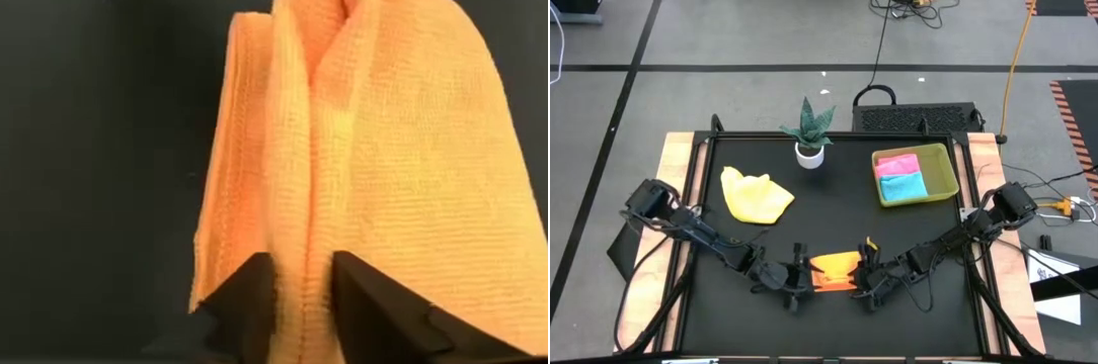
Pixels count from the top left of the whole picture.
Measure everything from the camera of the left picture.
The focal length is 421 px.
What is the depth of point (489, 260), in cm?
12.0
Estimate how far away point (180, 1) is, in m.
0.18
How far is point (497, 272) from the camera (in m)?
0.12
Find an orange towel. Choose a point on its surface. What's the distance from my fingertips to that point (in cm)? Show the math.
Where the fingertips would meet: at (299, 267), depth ~ 10.9 cm
Orange towel: at (299, 242), depth ~ 10.3 cm
Ahead = object depth - fingertip depth = 10.3 - 10.9 = -0.6 cm
Right of the fingertips ~ -0.1 cm
Down from the fingertips ~ -0.7 cm
Distance = sqrt(ahead**2 + right**2 + down**2) = sqrt((-0.6)**2 + (-0.1)**2 + (-0.7)**2) = 0.9 cm
